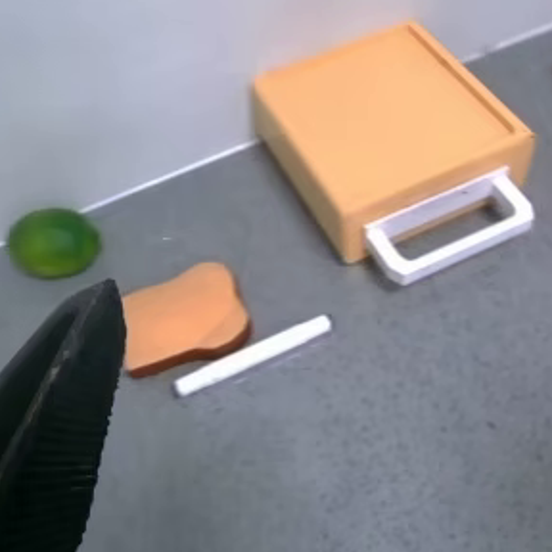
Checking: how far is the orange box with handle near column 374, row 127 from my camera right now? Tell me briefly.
582 mm.
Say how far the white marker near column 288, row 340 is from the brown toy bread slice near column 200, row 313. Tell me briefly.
Approximately 82 mm.
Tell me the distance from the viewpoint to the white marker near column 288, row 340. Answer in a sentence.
The camera is 536 mm from the white marker near column 288, row 340.
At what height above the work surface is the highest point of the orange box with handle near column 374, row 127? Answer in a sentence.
It reaches 79 mm.
